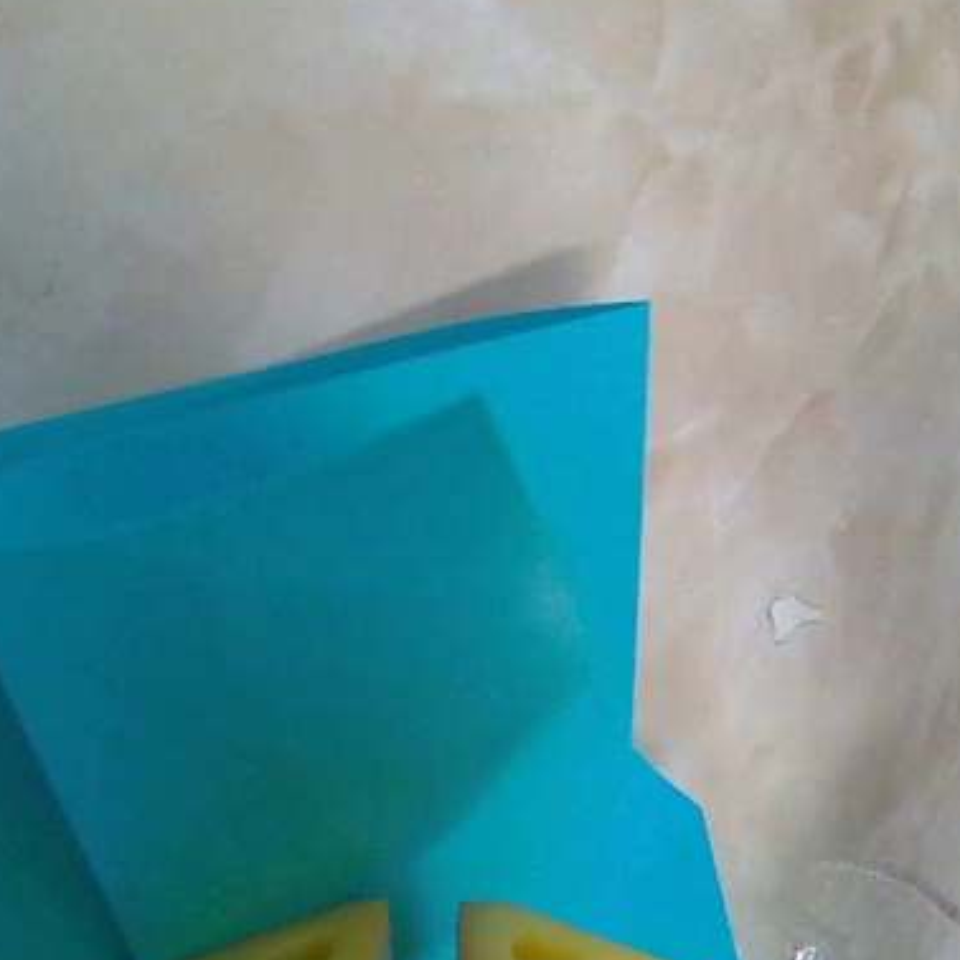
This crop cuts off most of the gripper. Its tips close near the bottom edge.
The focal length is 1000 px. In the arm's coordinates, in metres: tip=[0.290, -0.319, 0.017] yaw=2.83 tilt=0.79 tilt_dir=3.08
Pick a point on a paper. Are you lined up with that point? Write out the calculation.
Paper: at (255, 628)
Where the gripper would land, going straight down: (415, 946)
Error right in the image ≈ -0.017 m
Error up in the image ≈ 0.036 m
Image right, in the arm's axes = (cos(yaw), sin(yaw)) = (cos(2.83), sin(2.83)) = (-0.952, 0.307)
Image up, in the arm's axes = (-sin(yaw), cos(yaw)) = (-0.307, -0.952)
Move = error right × image right + error up × image up = -0.017 × (-0.952, 0.307) + 0.036 × (-0.307, -0.952) = (0.005, -0.039) m
New position = tip + move = (0.290, -0.319) + (0.005, -0.039) = (0.295, -0.358) m
Distance to move = √(0.005² + (-0.039)²) = 0.039 m
Lined up (within 0.02 m)? 0.039 ≥ 0.02, so no
